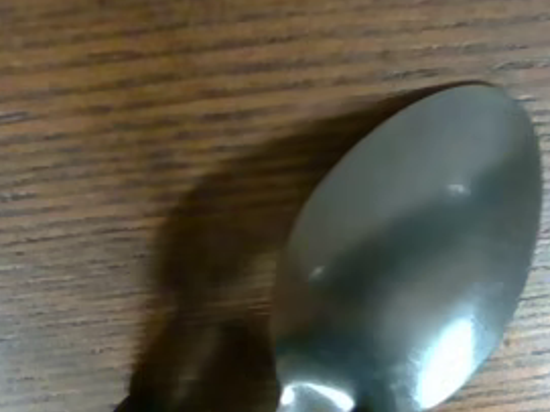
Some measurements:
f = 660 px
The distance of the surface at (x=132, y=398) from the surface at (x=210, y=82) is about 44 millimeters.
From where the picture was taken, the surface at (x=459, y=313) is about 84 millimeters away.
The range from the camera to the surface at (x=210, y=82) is 80 millimeters.
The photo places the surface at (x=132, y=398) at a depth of 90 millimeters.
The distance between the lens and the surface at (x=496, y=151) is 82 millimeters.
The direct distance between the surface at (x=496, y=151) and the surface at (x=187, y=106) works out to 38 millimeters.
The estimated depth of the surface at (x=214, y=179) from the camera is 84 millimeters.
